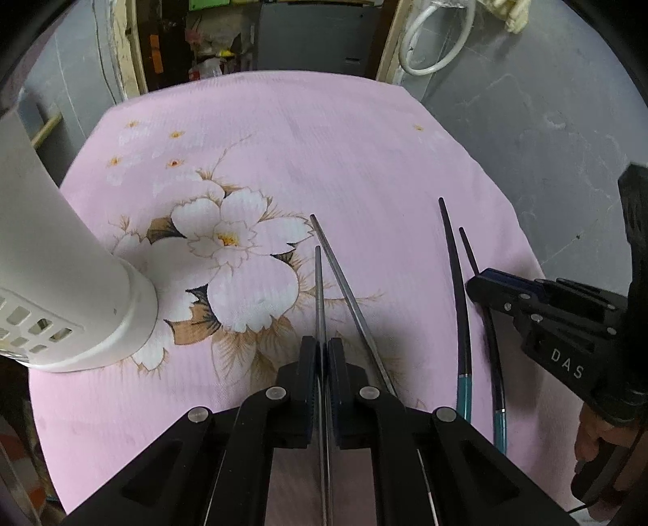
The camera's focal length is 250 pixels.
**From the camera, how far is the spot at (157,194)?**
5.8 inches

**Distance, the spot at (470,300) to the spot at (519,309)?**
1.7 inches

**The spot at (470,300) — depth?**
5.9 inches

**Distance between the spot at (204,165) and the spot at (157,194) please**
1.7 inches

**Distance, the spot at (443,203) to the spot at (518,191)?**
16.6 inches

**Would you say the spot at (221,435) or the spot at (518,191) is farther from the camera?**
the spot at (518,191)

